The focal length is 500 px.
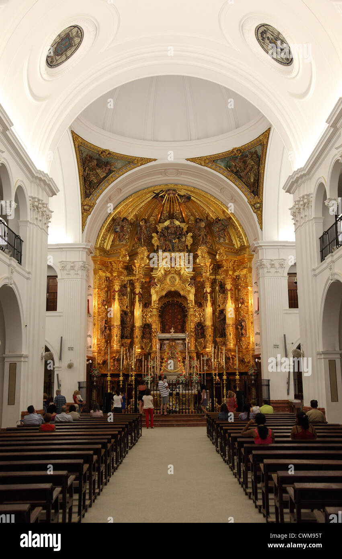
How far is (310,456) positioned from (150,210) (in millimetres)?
21634

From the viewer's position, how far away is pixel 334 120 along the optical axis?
11664 mm

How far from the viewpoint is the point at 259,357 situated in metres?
22.6

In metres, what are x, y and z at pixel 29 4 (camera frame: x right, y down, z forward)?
(-3.16, -6.13, 11.19)

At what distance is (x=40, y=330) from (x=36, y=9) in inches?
329

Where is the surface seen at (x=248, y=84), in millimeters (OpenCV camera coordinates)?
(2420, -6074, 15641)

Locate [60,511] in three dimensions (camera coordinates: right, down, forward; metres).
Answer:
(-1.42, 2.97, 6.41)

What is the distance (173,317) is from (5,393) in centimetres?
1448

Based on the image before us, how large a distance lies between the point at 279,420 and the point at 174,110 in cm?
1493

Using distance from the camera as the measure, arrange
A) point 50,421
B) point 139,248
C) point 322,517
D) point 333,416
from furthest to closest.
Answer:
point 139,248, point 333,416, point 50,421, point 322,517

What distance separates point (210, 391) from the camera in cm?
2391

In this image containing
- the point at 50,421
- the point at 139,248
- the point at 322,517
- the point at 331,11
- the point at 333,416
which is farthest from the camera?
the point at 139,248

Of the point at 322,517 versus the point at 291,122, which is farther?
the point at 291,122

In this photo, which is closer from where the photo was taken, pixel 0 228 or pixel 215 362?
pixel 0 228

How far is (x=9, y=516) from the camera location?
380cm

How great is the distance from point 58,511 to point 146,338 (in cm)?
2073

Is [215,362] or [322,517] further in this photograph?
[215,362]

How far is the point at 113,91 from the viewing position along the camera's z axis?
2078 cm

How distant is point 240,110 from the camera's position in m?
21.2

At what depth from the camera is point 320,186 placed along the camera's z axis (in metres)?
14.0

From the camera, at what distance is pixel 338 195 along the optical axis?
1425 centimetres

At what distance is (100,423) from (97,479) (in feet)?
10.3

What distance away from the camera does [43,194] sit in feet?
49.8
